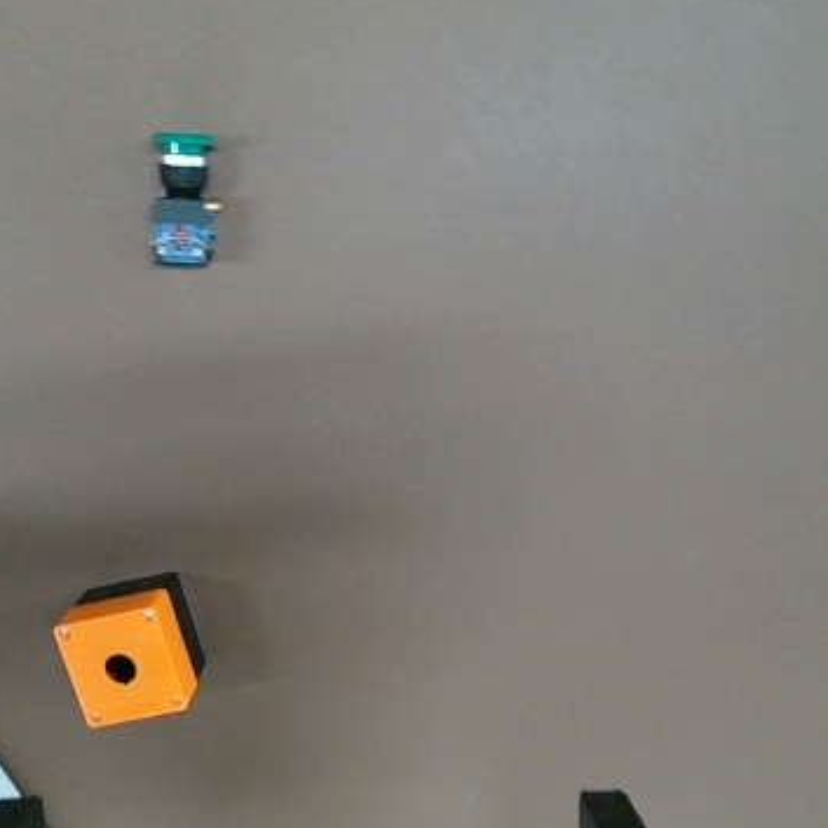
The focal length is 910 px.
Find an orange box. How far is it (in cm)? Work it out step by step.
Location: (130, 650)
Opposite edges: (67, 667), (195, 635)
Span in pixels = √((195 − 67)² + (667 − 635)²) = 132 px
Real span ≈ 8.7 cm
Depth = focal length × real span ÷ span in pixels = 910 × 8.7 ÷ 132 = 60.0 cm
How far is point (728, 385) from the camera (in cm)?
59.8
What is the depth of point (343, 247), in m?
0.583
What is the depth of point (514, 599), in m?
0.648
